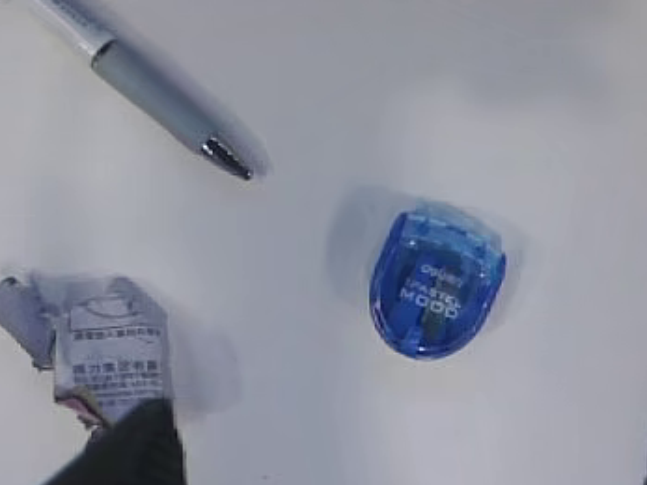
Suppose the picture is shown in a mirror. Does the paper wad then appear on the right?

Yes.

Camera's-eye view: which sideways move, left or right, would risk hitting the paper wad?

Left.

